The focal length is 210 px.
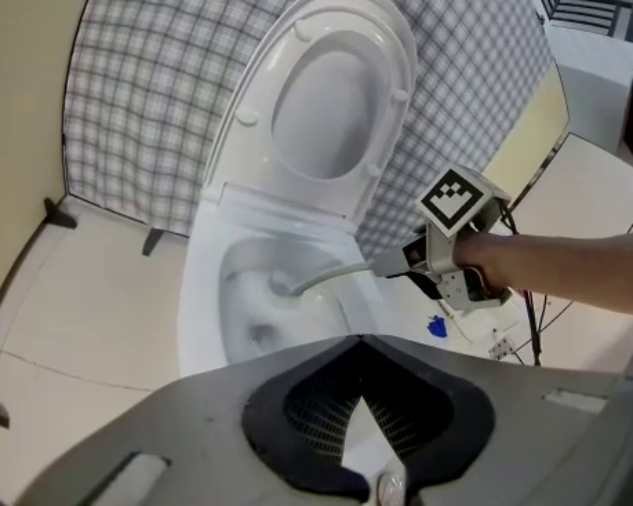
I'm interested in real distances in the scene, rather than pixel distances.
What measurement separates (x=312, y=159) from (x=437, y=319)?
1.179 metres

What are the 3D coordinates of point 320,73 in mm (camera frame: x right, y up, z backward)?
(-4, 378, -349)

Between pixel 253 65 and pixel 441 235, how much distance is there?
405 millimetres

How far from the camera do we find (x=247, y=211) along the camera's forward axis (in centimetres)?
41.2

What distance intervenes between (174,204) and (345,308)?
0.710 meters

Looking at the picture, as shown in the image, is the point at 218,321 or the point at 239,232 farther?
the point at 239,232

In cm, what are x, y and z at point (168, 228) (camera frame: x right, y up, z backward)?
(-58.8, 8.3, -75.8)

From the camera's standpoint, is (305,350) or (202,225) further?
(202,225)

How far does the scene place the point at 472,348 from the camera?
3.534 feet

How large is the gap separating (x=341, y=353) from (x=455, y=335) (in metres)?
1.401

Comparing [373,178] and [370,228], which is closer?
[373,178]

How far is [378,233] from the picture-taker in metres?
1.056

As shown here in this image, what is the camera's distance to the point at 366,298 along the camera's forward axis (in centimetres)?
40.3

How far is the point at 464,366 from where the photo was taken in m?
0.064

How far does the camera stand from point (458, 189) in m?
0.175

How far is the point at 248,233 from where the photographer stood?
0.398m

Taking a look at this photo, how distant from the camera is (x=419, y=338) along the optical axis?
973 mm
